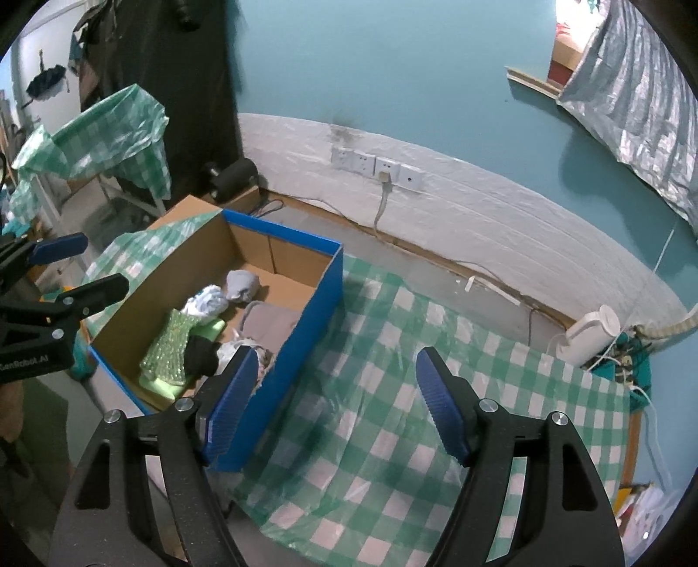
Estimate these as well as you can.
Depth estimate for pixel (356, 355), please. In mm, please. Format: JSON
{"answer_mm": 351}

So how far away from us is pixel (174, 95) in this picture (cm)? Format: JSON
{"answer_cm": 65.4}

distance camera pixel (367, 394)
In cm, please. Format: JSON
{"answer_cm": 31.7}

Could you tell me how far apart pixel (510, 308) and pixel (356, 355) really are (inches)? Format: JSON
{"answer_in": 31.2}

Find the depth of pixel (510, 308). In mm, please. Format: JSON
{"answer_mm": 851}

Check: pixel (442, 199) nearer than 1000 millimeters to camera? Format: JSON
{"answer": true}

